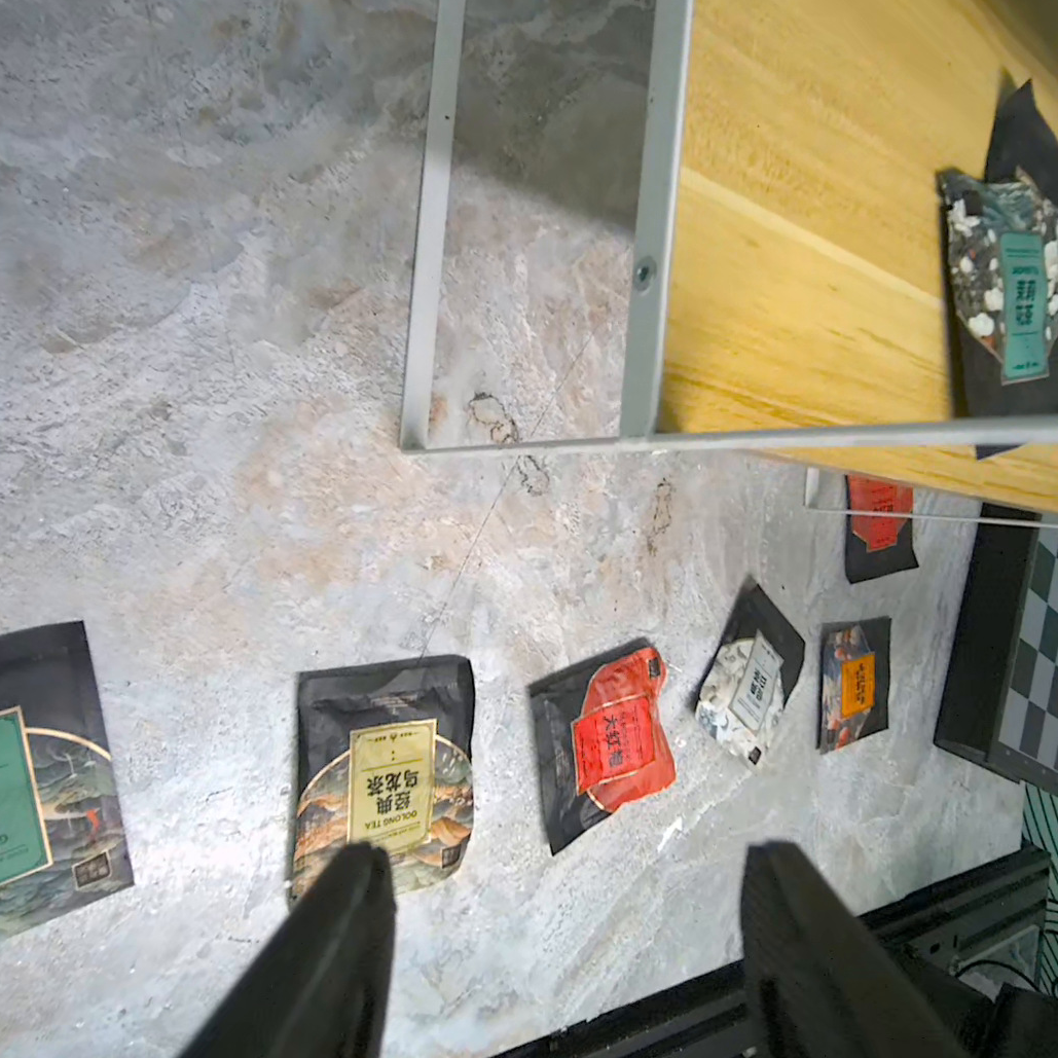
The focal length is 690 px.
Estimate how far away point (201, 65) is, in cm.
24.7
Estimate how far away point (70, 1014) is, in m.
0.23
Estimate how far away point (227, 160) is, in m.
0.25
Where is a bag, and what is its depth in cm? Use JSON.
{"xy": [386, 720], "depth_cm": 29.2}
